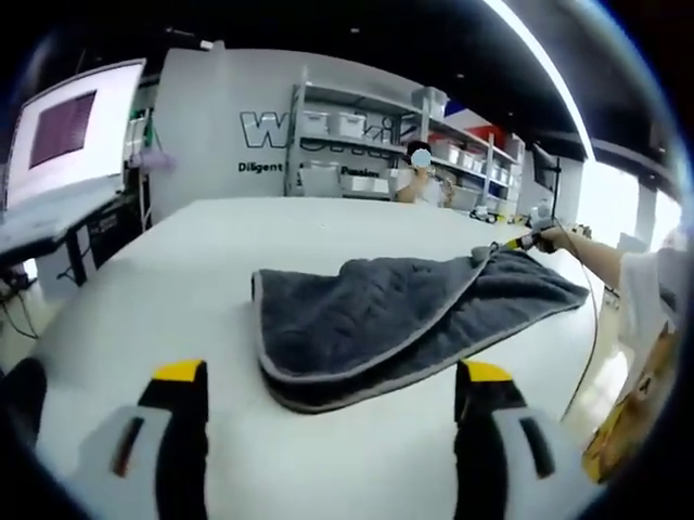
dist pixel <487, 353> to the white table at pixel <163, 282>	0.405 meters
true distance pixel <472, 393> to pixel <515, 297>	0.301 meters
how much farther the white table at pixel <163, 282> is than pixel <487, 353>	0.066 meters
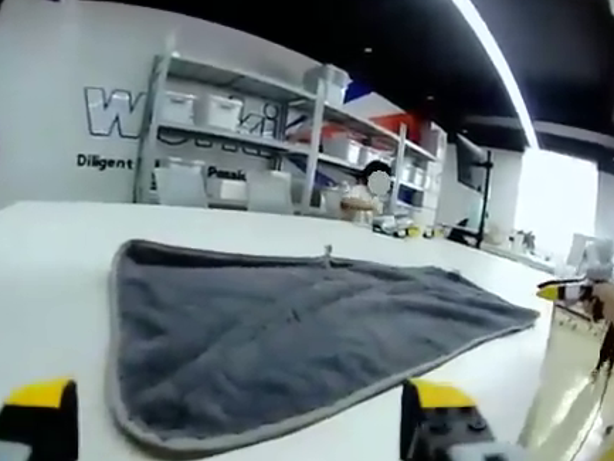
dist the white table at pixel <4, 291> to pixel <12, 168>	2.518 meters
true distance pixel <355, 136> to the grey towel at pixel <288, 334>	4.196 meters
